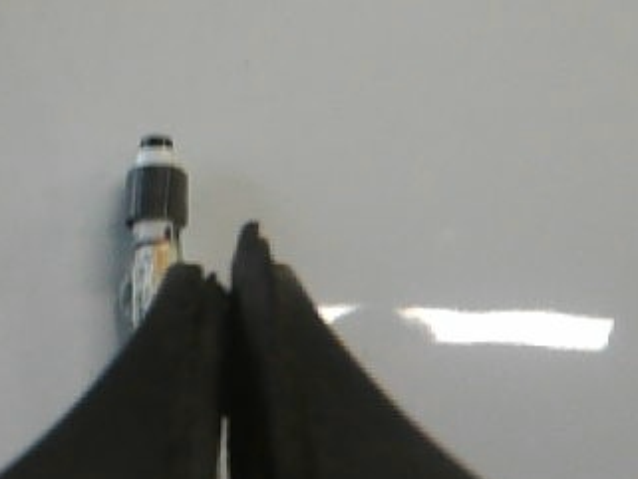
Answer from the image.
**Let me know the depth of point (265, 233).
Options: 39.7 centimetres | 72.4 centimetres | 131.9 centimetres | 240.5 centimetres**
39.7 centimetres

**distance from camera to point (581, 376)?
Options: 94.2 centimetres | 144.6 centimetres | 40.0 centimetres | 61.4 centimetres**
40.0 centimetres

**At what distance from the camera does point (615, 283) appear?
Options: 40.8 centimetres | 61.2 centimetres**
40.8 centimetres

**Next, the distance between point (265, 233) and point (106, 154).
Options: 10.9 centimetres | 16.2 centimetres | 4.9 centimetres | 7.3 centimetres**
7.3 centimetres

